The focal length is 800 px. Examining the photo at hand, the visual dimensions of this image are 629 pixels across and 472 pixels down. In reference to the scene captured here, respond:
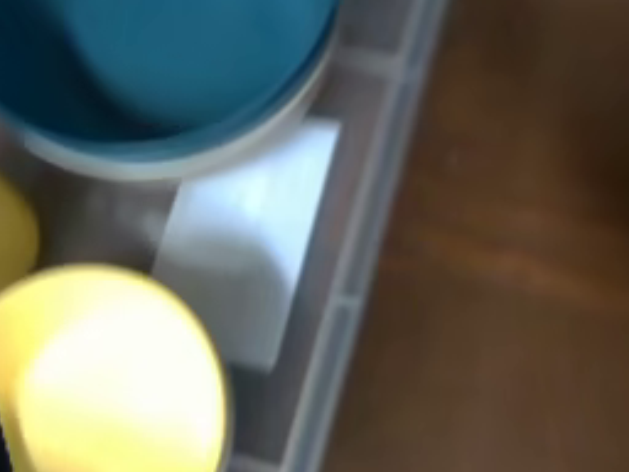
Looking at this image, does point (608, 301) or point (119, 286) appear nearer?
point (119, 286)

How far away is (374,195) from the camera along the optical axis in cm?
26.3

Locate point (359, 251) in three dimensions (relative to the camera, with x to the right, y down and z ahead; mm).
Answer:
(15, 5, 256)

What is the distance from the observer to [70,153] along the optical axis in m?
0.32

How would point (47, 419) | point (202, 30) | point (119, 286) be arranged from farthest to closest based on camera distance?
point (202, 30) → point (47, 419) → point (119, 286)

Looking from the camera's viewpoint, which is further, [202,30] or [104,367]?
[202,30]

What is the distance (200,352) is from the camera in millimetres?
323

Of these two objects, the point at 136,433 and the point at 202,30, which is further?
the point at 202,30

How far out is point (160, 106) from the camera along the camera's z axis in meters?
0.39

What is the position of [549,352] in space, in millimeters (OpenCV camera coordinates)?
(110, 54, 371)

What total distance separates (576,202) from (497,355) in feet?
0.28

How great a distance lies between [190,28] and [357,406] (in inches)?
7.96

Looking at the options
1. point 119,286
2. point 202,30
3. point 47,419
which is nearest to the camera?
point 119,286

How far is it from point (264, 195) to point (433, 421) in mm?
136

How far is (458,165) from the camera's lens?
0.40 meters

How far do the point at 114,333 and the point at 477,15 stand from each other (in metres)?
0.25

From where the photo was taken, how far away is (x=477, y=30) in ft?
1.37

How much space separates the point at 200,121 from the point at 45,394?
14.0cm

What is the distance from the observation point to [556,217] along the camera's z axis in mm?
387

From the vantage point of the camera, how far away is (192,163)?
1.114 ft

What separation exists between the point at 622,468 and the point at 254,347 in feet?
0.58

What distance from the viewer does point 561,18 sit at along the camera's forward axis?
414 millimetres

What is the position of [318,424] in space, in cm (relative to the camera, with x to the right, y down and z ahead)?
(0.2, 5.7, 24.9)
